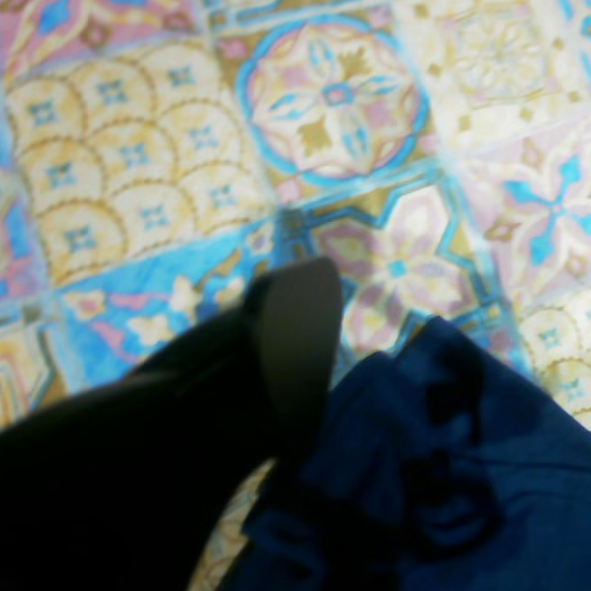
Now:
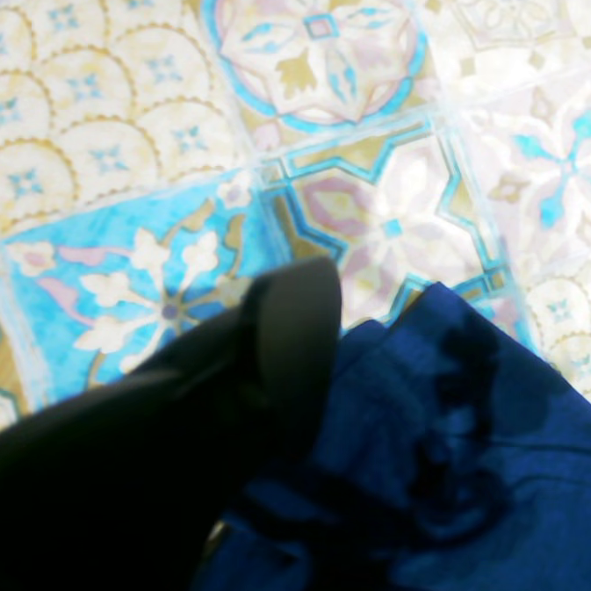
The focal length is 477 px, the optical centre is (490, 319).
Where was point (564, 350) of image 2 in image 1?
[554, 375]
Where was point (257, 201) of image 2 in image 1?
[279, 248]
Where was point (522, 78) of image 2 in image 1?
[514, 131]
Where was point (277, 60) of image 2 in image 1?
[298, 125]
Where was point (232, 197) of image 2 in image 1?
[257, 245]
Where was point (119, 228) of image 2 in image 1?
[161, 276]
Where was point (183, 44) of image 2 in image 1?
[219, 115]
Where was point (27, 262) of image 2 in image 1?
[81, 308]
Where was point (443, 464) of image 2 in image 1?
[445, 481]
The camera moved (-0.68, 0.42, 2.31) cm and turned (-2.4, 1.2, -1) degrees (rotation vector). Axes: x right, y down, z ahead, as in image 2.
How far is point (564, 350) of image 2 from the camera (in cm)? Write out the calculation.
In image 1: (554, 375)
Lens distortion: small
Corrected for the turn = (554, 375) rotated by (2.4, -1.2, 1) degrees = (543, 356)
Shift in x = 543 − 564 = -21 px
Pixels from centre = 543 − 490 = 53 px
Depth = (focal length × move right − pixels from centre × move ahead) ÷ shift = (477 × (-0.68) − 53 × 2.31) ÷ (-21) = (-324.36 − 122.43) ÷ (-21) = -446.79 ÷ (-21) = 21.3 cm
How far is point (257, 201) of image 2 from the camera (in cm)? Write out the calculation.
In image 1: (279, 248)
Lens distortion: small
Corrected for the turn = (279, 248) rotated by (2.4, -1.2, 1) degrees = (267, 223)
Shift in y = 223 − 201 = 22 px
Pixels from centre = 223 − 319 = -96 px
Depth = (focal length × move down − pixels from centre × move ahead) ÷ shift = (477 × 0.42 − (-96) × 2.31) ÷ 22 = (200.34 − (-221.76)) ÷ 22 = 422.1 ÷ 22 = 19.2 cm
